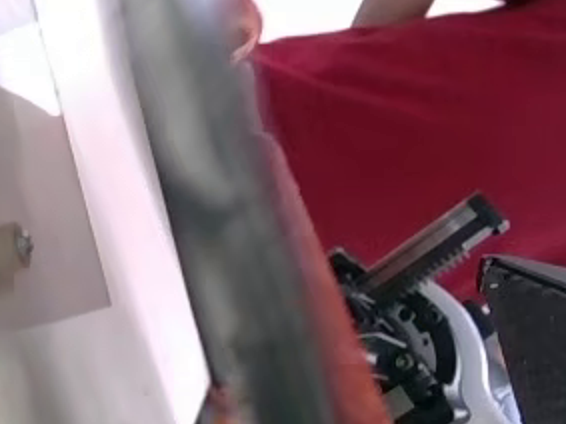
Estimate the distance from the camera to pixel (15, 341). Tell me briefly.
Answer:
Pixel (15, 341) sits 0.279 metres from the camera.
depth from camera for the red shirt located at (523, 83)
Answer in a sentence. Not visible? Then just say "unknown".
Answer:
The red shirt located at (523, 83) is at a depth of 0.866 metres.
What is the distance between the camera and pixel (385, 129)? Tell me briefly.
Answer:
The camera depth at pixel (385, 129) is 0.847 metres.
